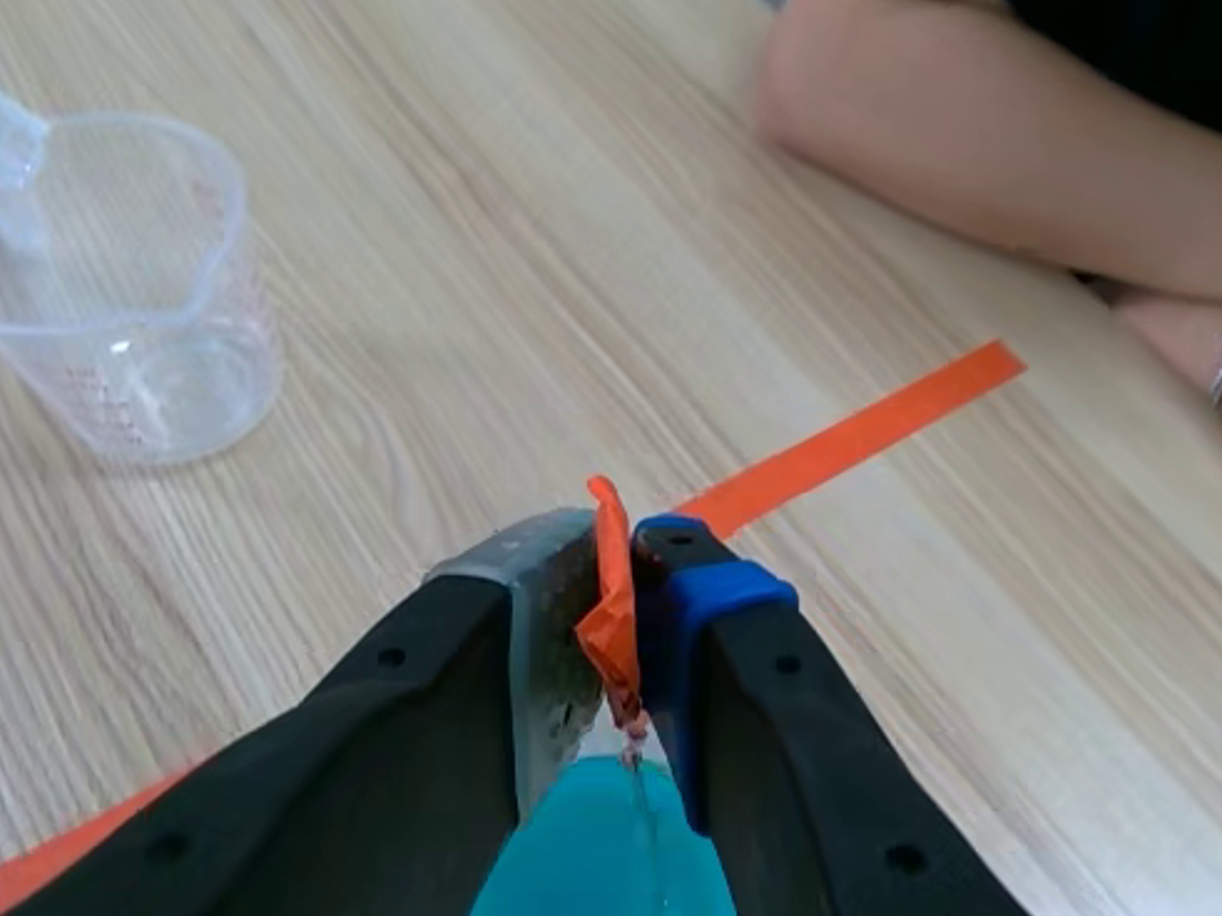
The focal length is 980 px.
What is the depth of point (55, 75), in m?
0.441
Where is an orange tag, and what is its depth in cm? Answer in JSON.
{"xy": [606, 633], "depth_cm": 11.0}
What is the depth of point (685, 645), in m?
0.102
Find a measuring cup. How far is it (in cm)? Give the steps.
Position in the image: (80, 240)
Edges: (69, 427), (121, 112)
Span in the image = √((121 - 69)² + (427 - 112)²) = 319 px
Actual span ≈ 10.2 cm
Depth = focal length × actual span / span in the image = 980 × 10.2 / 319 = 31.3 cm
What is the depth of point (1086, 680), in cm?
34.5
